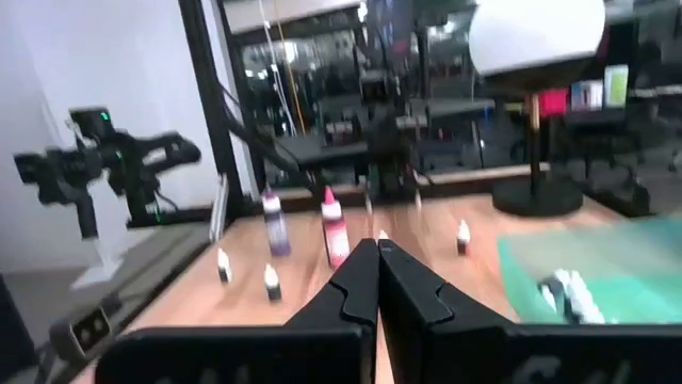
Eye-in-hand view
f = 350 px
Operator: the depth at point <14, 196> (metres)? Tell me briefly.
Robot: In this image, the depth of point <14, 196> is roughly 2.281 metres.
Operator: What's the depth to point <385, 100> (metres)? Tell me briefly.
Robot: Point <385, 100> lies at roughly 0.605 metres from the camera.
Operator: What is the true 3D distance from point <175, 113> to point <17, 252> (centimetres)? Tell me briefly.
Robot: The vector from point <175, 113> to point <17, 252> has a length of 146.2 centimetres.
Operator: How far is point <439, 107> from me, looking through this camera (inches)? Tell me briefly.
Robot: Point <439, 107> appears at a camera distance of 52.4 inches.
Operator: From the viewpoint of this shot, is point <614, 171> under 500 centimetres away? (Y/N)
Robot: Y
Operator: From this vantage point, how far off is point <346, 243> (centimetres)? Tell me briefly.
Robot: In camera coordinates, point <346, 243> has a depth of 52.8 centimetres.
